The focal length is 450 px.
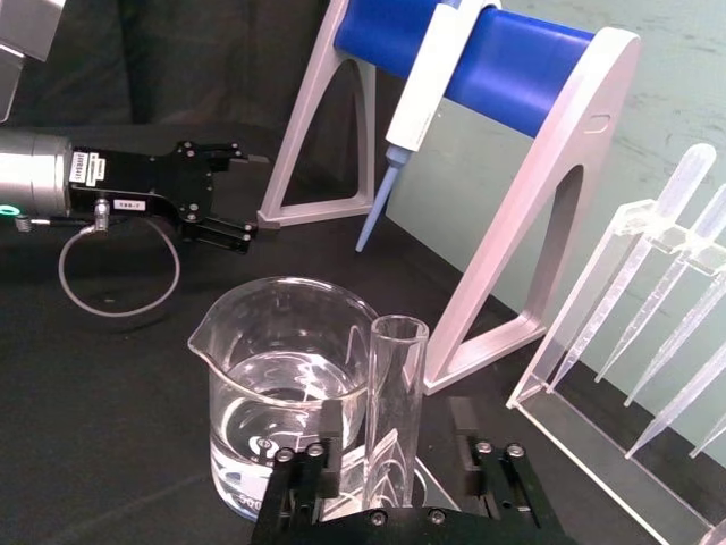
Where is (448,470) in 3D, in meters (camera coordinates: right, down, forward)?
(0.063, 0.143, 0.323)

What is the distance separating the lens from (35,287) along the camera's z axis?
1.261 ft

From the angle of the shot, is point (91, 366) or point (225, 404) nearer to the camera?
point (225, 404)

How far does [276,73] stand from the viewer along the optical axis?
77.6 centimetres

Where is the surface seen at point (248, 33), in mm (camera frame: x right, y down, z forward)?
(-184, -389, 719)

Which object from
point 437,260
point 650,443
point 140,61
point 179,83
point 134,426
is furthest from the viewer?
point 179,83

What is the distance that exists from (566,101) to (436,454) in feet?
0.852

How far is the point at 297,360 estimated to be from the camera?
0.292 meters

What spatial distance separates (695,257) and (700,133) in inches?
16.81

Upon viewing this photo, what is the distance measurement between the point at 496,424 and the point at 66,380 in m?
0.329

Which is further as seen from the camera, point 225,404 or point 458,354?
point 458,354

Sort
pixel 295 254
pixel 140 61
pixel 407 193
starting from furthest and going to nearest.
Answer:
pixel 407 193
pixel 140 61
pixel 295 254

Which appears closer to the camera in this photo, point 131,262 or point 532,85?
point 532,85

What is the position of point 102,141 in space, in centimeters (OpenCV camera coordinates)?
(-37.8, -19.2, 64.4)

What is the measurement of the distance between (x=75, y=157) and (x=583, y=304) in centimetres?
38.4

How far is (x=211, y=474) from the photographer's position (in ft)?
0.930

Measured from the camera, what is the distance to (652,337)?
679mm

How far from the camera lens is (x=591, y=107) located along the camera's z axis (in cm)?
27.4

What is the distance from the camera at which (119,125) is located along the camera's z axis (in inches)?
27.53

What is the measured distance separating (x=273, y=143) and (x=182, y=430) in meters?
0.564

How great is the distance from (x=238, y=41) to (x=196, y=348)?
669 mm

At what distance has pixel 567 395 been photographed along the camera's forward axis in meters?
0.397

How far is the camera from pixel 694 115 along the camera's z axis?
0.569 meters
